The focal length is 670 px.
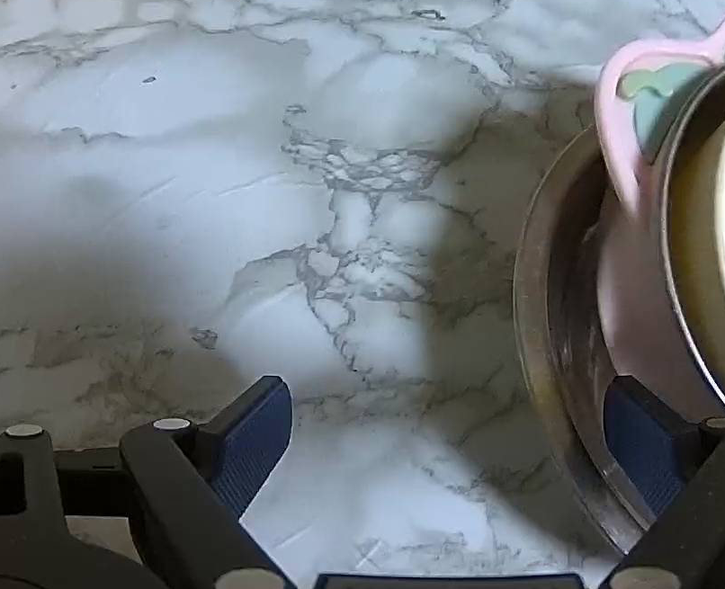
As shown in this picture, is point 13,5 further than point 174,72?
Yes

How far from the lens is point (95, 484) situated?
92 millimetres

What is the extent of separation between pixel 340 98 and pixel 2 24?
0.196 metres

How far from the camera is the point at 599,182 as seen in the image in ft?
0.608

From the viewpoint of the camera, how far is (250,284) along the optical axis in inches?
9.05

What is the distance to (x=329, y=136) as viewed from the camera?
0.862ft

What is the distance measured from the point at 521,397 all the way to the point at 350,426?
55mm

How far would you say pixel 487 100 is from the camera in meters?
0.274

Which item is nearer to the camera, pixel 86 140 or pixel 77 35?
pixel 86 140

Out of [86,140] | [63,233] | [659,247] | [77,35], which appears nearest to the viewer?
[659,247]

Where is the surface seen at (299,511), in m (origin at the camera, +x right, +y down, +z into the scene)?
(-0.020, 0.064, 0.194)

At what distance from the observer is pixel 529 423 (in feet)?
0.677

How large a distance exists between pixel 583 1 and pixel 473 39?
7.4 cm

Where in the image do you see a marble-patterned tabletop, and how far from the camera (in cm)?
(187, 132), 26.3 cm

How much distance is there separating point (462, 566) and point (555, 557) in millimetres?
28

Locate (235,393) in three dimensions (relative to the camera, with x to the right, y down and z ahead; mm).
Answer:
(-41, 32, 211)

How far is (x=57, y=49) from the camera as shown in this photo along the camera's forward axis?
0.951 feet

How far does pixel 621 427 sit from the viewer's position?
4.89 inches
